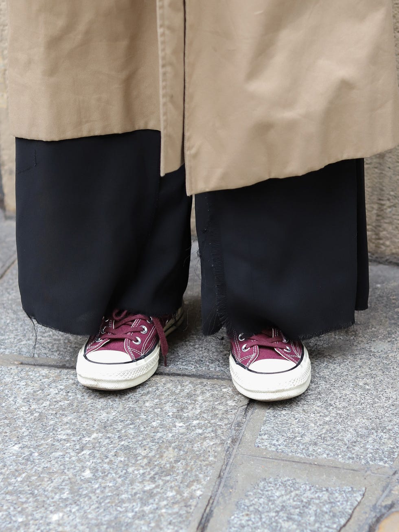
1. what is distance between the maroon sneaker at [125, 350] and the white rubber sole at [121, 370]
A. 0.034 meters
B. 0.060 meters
A
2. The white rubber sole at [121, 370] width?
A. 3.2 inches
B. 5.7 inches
A
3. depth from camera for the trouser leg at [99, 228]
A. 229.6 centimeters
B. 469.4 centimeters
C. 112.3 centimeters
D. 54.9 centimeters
C
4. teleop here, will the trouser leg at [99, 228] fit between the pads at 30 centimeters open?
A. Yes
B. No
A
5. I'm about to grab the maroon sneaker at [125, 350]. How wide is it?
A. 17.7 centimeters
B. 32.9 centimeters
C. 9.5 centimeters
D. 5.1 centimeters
C
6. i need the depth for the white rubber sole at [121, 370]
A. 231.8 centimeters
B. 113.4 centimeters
B
